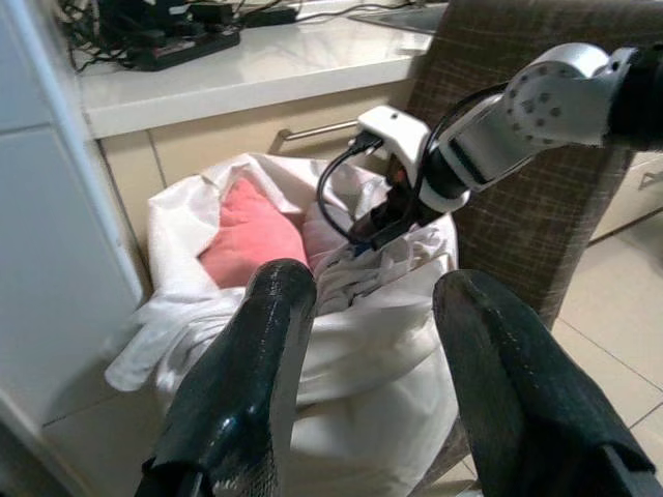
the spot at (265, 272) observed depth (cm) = 9.3
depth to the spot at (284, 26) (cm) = 86.1
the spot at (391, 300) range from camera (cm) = 36.3
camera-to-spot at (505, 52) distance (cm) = 58.0
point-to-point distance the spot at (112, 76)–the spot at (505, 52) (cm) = 54.7
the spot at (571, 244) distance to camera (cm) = 52.8
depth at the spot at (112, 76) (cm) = 58.5
